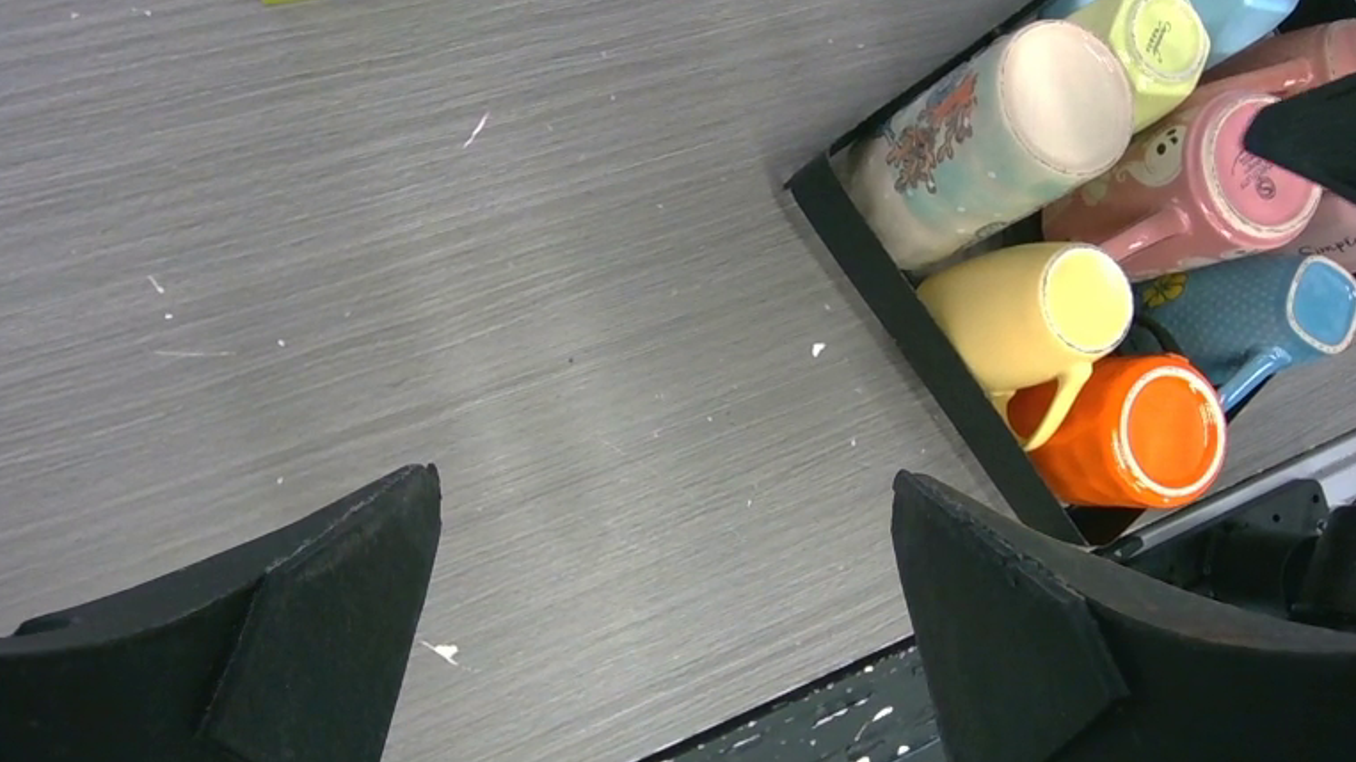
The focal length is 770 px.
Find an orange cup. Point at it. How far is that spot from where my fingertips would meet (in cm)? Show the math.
Where the fingertips would meet: at (664, 484), depth ~ 14.9 cm
Orange cup: at (1134, 450), depth ~ 40.3 cm
Ahead = object depth - fingertip depth = 40.3 - 14.9 = 25.4 cm
Right of the fingertips ~ 24.4 cm
Down from the fingertips ~ 1.3 cm
Total distance = sqrt(ahead**2 + right**2 + down**2) = sqrt(25.4**2 + 24.4**2 + 1.3**2) = 35.2 cm
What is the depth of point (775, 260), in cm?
47.9
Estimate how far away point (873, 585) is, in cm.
48.1
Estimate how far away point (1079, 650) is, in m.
0.08
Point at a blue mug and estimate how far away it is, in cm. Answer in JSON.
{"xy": [1255, 315], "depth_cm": 42.1}
